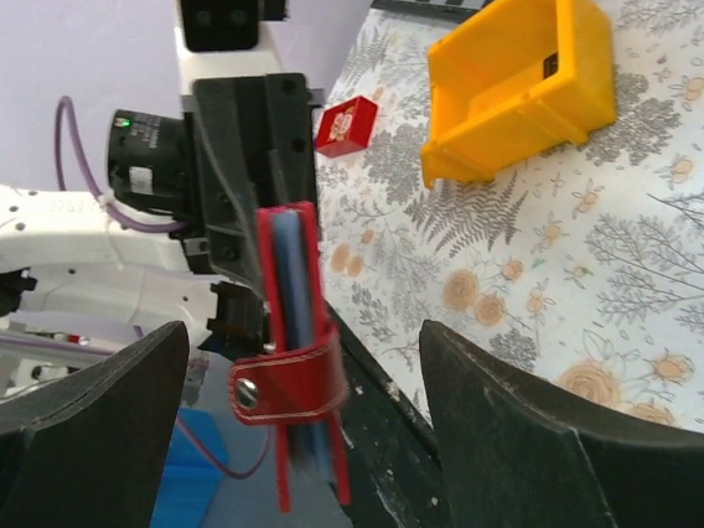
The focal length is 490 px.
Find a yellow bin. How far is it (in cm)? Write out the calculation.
Position in the image: (521, 78)
Endpoints: (462, 24), (549, 147)
Size in the image = √((549 − 462)² + (147 − 24)²) = 151 px
Actual size ≈ 13.4 cm
Distance from the camera = focal length × actual size ÷ size in the image = 490 × 13.4 ÷ 151 = 43.5 cm
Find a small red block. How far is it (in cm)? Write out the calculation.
Position in the image: (347, 124)
Endpoints: (339, 155), (353, 99)
Size in the image = √((353 − 339)² + (155 − 99)²) = 58 px
Actual size ≈ 8.0 cm
Distance from the camera = focal length × actual size ÷ size in the image = 490 × 8.0 ÷ 58 = 67.6 cm
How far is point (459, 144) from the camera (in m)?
0.411
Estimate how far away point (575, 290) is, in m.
0.358
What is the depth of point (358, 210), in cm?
63.7
